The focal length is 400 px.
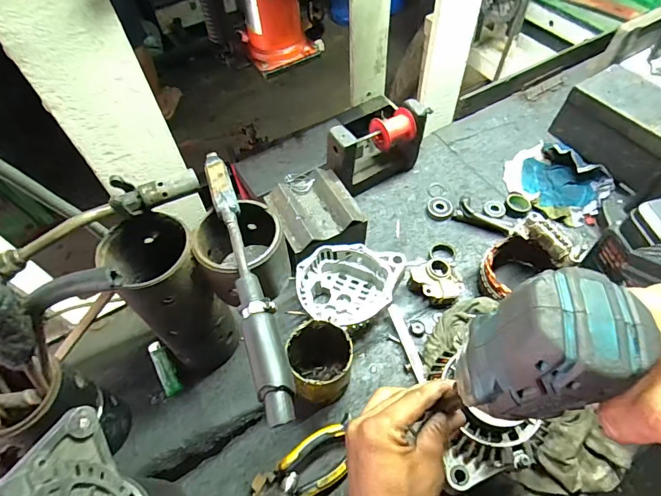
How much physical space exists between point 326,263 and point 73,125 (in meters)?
0.40

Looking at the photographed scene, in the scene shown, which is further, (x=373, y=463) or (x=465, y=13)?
(x=465, y=13)

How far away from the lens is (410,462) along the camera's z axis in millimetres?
311

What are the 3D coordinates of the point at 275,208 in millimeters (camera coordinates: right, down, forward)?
(-83, -59, 606)

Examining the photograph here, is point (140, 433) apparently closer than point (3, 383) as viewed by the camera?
No

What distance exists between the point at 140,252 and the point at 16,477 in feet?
0.76

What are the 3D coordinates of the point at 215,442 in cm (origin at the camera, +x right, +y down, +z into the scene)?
(-14.9, 25.0, 52.2)

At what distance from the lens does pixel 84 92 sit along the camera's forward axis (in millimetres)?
530

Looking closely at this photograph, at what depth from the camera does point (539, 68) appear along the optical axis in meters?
0.85

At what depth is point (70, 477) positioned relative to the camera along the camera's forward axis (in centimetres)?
30.6

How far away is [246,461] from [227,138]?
103.2 cm

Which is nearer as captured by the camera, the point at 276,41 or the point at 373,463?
the point at 373,463

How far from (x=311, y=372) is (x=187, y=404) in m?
0.17

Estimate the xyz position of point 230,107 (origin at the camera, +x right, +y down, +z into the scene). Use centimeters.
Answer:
(-56.5, -79.6, 229.9)

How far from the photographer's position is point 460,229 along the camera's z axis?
676 mm

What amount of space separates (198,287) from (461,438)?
0.30m

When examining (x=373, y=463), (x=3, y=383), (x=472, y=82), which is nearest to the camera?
(x=373, y=463)

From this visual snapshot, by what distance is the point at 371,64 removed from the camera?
1154 millimetres

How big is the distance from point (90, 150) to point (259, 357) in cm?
46.0

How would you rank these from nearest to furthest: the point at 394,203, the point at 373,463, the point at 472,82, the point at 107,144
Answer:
the point at 373,463 < the point at 107,144 < the point at 394,203 < the point at 472,82

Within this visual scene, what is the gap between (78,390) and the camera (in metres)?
0.40

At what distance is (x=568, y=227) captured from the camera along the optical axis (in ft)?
2.19

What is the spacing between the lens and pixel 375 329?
1.900 ft
